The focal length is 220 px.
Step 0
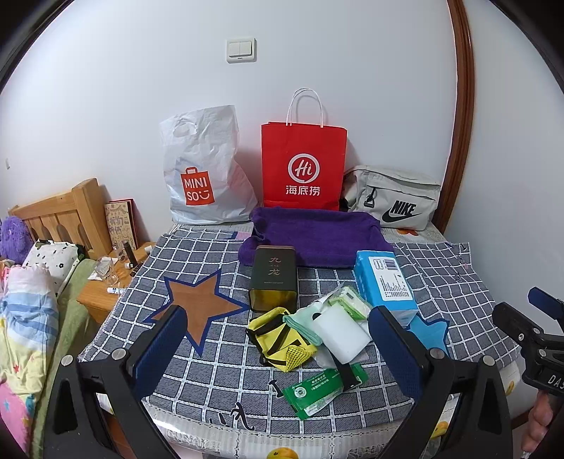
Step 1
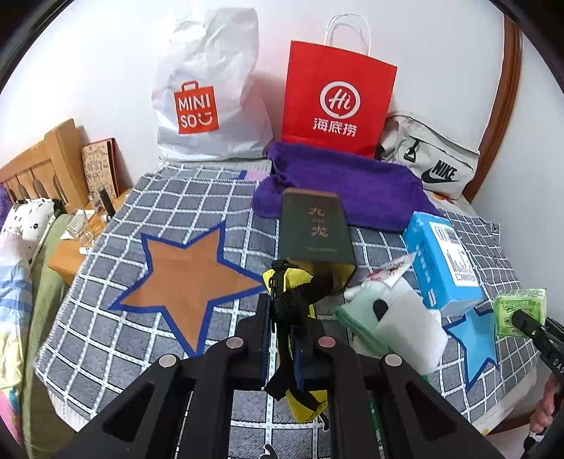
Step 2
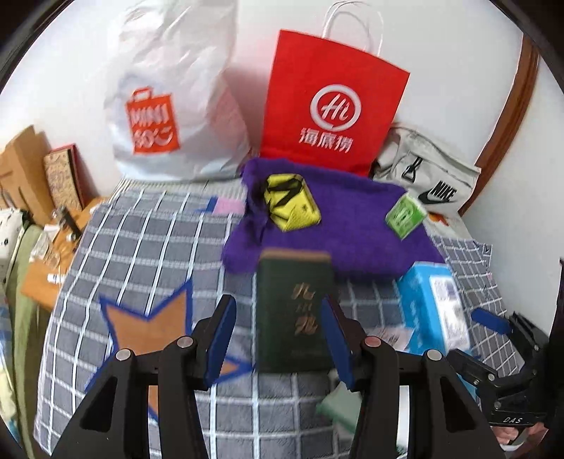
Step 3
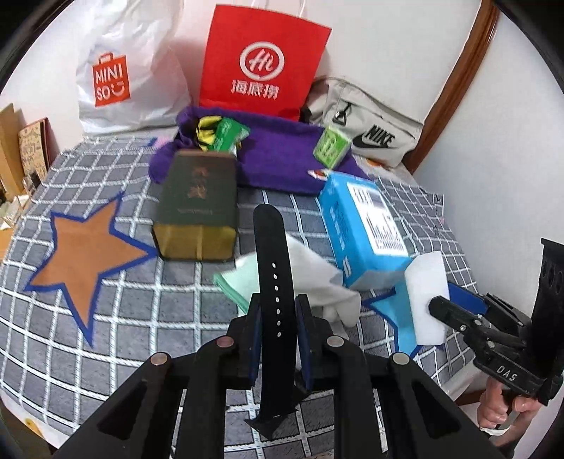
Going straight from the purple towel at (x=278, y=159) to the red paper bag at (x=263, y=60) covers 21.1 cm.
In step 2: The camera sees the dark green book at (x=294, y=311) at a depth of 18.5 cm.
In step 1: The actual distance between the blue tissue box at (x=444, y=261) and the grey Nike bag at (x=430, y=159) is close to 33.9 cm.
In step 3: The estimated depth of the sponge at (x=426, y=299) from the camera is 15.3 cm.
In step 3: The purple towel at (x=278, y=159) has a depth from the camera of 36.7 cm.
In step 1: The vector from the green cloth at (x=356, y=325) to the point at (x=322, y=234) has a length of 9.8 cm.
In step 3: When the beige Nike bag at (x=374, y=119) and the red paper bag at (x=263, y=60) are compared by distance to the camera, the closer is the red paper bag.
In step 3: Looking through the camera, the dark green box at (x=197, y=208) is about 18.1 cm away.
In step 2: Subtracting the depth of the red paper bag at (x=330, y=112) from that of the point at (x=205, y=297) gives -7.2 cm.
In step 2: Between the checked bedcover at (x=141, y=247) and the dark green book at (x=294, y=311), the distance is 22.1 cm.
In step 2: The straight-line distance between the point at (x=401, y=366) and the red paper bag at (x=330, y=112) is 36.1 cm.
